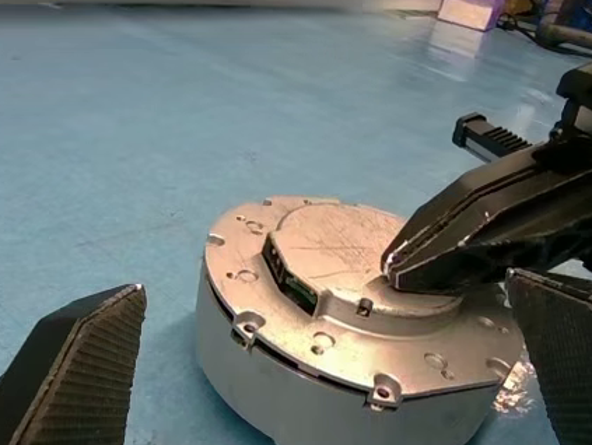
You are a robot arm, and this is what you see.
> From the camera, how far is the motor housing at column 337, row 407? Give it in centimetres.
about 12.6 cm
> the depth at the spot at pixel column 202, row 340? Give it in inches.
about 5.9 in
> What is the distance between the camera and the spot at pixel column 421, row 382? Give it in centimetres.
about 12.7 cm
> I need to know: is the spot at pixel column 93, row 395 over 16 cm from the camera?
no
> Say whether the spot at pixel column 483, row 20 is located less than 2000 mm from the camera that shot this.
yes
